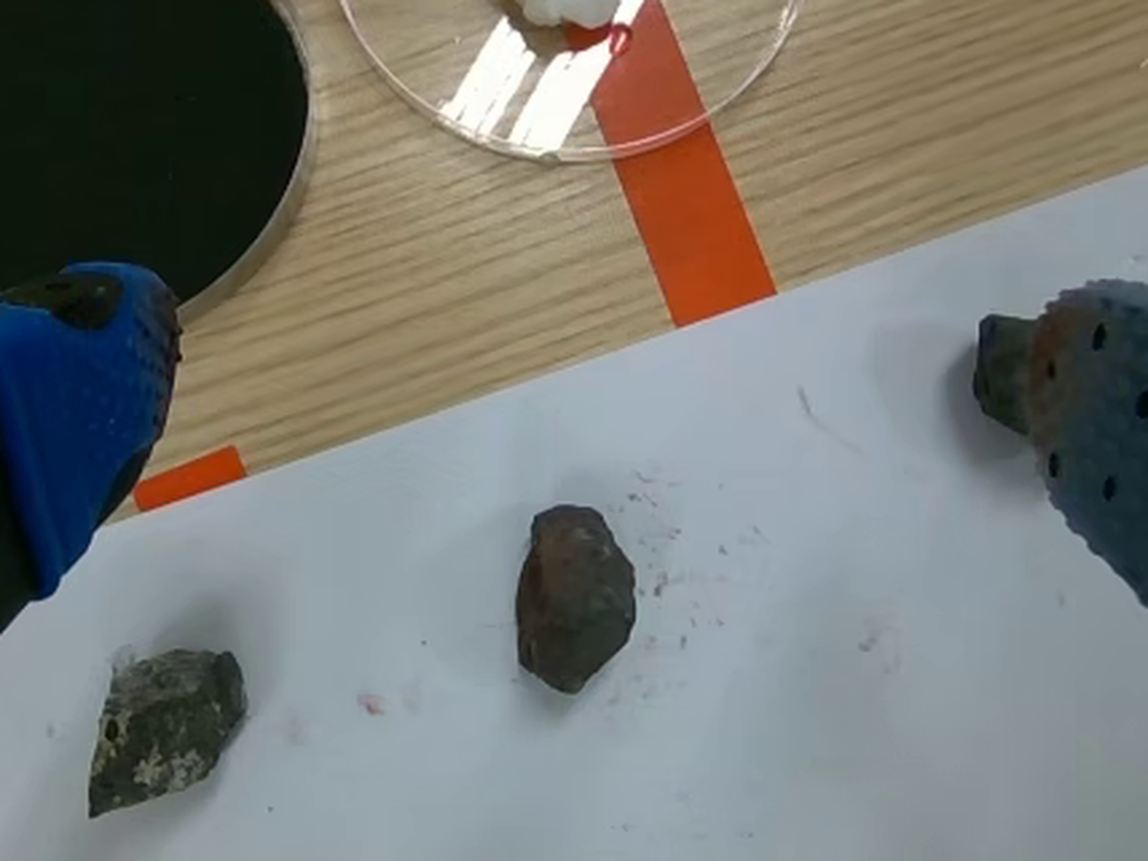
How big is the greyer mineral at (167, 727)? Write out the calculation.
Actual size: about 2.3 cm
Edges: (167, 653), (167, 792)
Size in the image = 792 - 653 = 139 px
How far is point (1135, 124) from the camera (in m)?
0.20
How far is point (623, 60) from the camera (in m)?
0.20
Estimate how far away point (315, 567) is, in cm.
18.3
